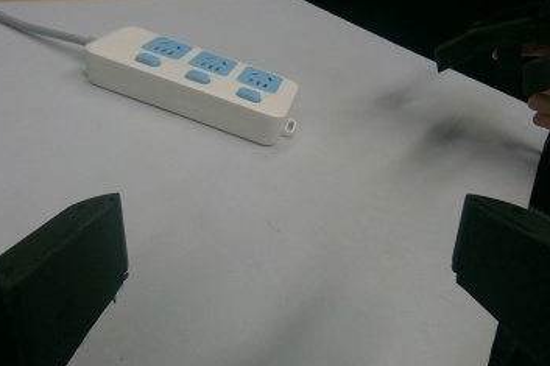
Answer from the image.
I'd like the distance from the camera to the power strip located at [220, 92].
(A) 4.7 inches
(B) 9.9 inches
(B) 9.9 inches
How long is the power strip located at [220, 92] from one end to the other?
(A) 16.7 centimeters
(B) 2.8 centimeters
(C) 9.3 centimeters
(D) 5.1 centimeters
(A) 16.7 centimeters
